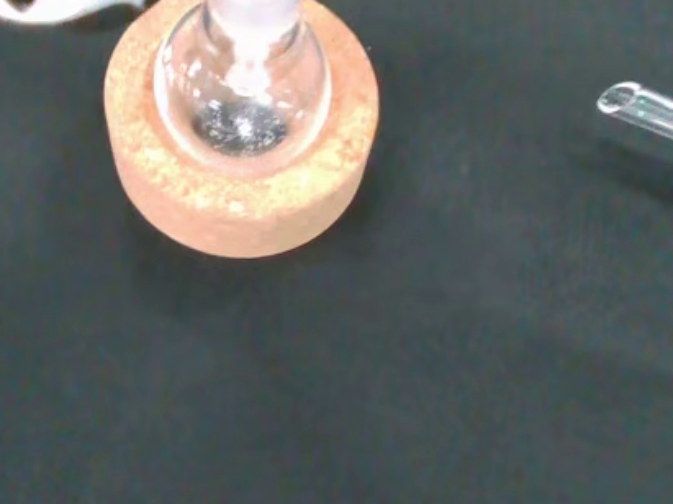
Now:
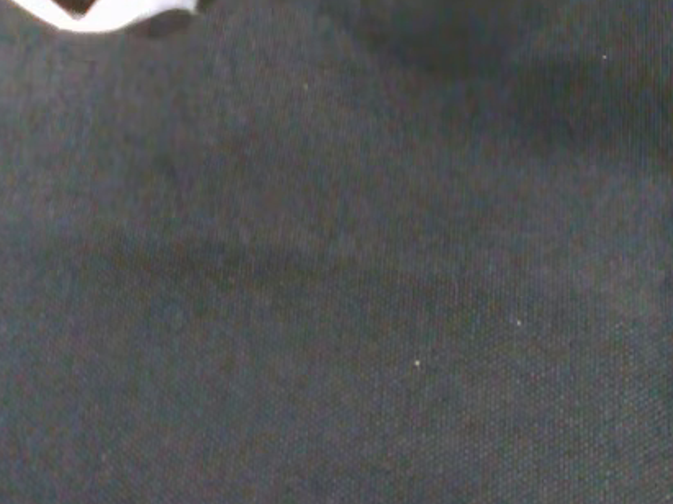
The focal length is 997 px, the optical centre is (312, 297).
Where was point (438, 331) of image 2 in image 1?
out of view
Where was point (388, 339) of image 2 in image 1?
out of view
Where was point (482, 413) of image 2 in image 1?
out of view
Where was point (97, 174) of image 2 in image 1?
[603, 309]
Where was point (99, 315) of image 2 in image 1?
[603, 397]
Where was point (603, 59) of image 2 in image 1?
out of view
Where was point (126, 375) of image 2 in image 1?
[617, 437]
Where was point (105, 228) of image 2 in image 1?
[607, 345]
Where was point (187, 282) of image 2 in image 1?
[652, 391]
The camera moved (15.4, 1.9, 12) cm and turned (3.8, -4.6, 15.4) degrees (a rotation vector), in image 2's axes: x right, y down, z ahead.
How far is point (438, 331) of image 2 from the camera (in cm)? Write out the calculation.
In image 1: out of view, so can't triangulate
Estimated depth: about 16.3 cm
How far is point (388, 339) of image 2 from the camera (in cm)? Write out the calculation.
In image 1: out of view, so can't triangulate
Estimated depth: about 16.3 cm
